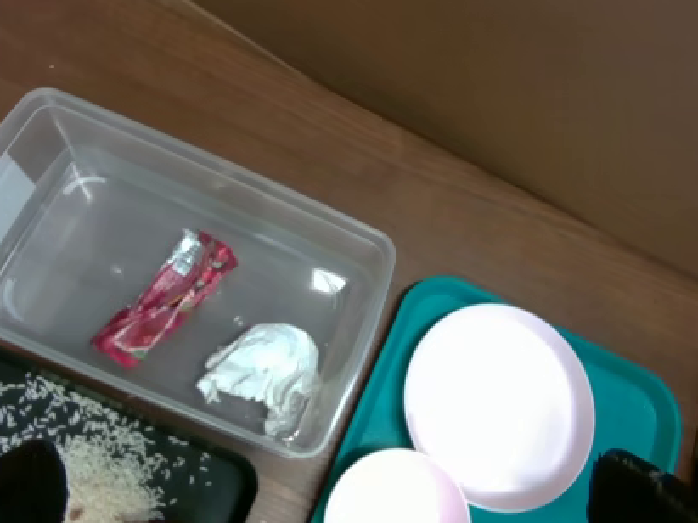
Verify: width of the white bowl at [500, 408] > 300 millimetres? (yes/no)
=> no
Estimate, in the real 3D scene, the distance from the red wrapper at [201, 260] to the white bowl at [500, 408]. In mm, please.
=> Best guess: 309 millimetres.
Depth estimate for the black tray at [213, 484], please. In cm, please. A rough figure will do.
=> That's 46 centimetres.
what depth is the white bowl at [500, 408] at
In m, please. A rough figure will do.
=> 0.52 metres.
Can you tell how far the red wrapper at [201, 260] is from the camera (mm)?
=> The camera is 479 millimetres from the red wrapper at [201, 260].
